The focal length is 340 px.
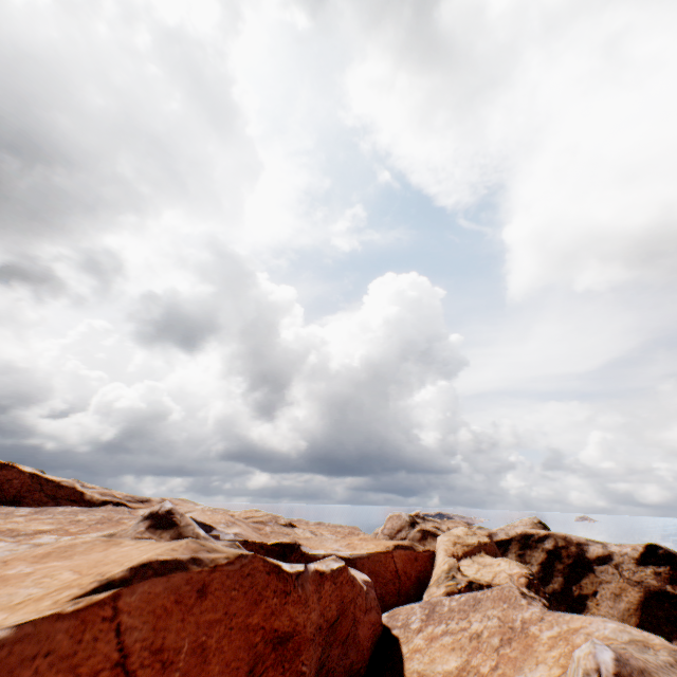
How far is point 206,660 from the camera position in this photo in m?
9.48

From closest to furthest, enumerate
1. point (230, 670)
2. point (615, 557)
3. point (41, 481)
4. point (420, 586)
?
point (230, 670) → point (420, 586) → point (615, 557) → point (41, 481)

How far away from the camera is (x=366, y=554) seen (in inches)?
1265

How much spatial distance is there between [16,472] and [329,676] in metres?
44.8

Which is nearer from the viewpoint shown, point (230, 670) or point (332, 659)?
point (230, 670)

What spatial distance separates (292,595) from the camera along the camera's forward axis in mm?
13320

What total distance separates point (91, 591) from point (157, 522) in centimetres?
1929

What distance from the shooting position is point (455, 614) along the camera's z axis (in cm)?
2088

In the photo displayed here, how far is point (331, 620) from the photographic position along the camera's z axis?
16.8m

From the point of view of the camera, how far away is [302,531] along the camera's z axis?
146ft

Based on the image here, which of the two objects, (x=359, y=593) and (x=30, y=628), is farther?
(x=359, y=593)

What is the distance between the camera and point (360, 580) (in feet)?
72.2

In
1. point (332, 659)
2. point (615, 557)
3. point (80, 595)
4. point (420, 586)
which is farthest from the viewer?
point (615, 557)

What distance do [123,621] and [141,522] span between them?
2007cm

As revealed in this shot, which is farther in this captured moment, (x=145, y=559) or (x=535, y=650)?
(x=535, y=650)

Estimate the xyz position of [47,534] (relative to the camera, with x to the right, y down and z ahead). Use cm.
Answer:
(-2125, 1431, 2469)

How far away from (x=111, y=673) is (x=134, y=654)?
512 millimetres

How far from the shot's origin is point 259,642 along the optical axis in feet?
38.2

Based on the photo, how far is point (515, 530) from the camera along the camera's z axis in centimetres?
4488

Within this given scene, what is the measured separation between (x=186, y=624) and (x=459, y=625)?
17917mm

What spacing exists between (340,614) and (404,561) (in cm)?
1923

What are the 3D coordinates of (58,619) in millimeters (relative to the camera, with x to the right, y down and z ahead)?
(-5857, 5879, 7086)

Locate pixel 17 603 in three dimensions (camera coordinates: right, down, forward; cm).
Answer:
(-725, 598, 764)
